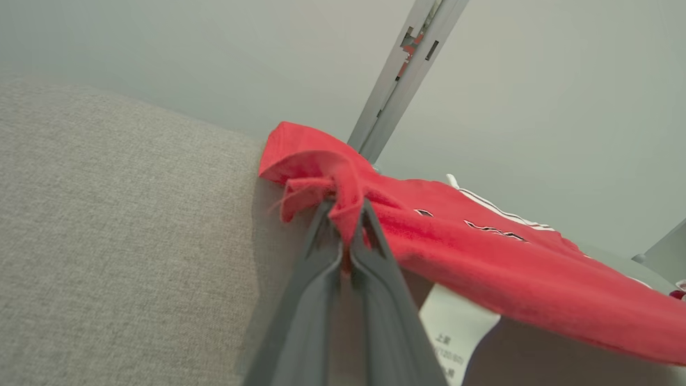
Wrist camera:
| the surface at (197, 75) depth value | 55.2cm |
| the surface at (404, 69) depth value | 60.0cm |
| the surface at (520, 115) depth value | 67.7cm |
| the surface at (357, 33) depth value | 54.8cm |
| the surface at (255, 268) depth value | 20.1cm |
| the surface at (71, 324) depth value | 13.9cm |
